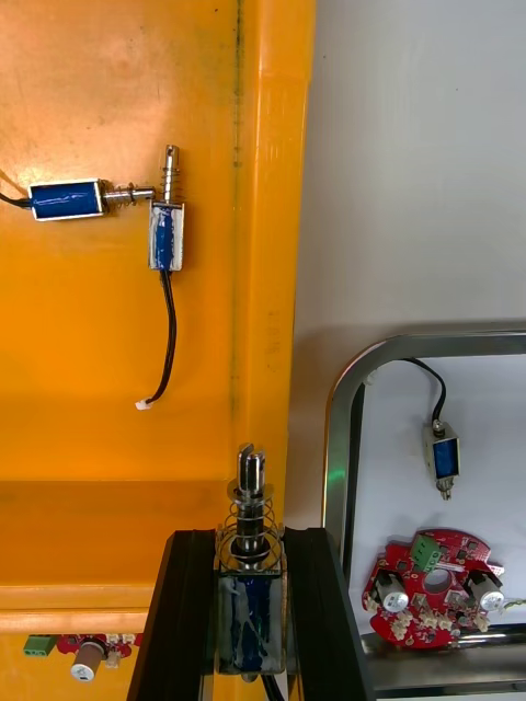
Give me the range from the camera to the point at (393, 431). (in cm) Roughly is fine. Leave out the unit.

24

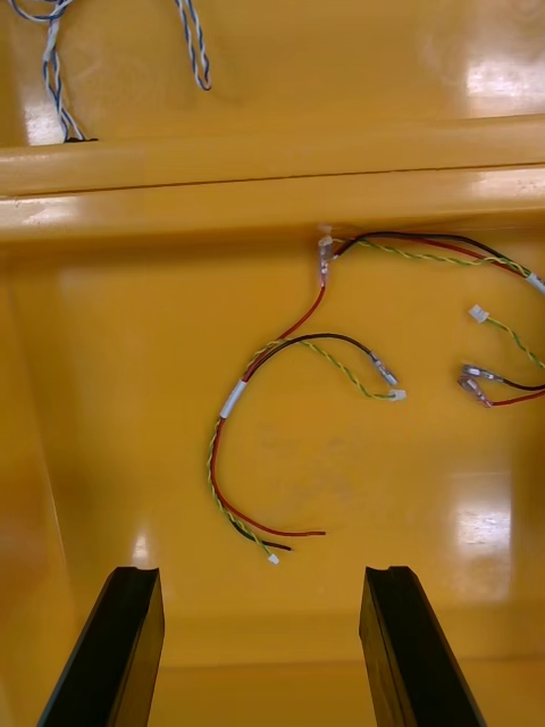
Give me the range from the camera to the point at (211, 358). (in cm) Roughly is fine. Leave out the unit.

24

